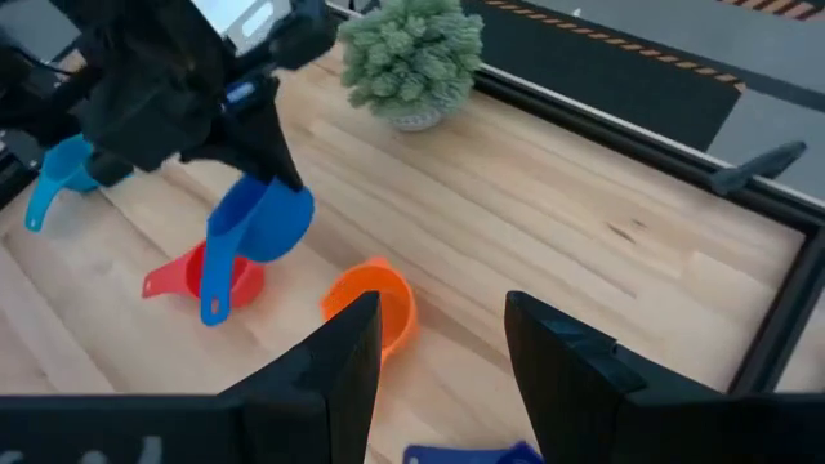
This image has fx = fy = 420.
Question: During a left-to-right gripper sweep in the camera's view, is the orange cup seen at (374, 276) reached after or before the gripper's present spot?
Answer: before

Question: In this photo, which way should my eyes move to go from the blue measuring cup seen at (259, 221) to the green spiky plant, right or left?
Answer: right

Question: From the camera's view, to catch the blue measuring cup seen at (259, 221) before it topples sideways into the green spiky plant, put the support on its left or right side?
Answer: right

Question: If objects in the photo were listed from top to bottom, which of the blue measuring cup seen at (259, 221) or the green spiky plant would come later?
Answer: the blue measuring cup

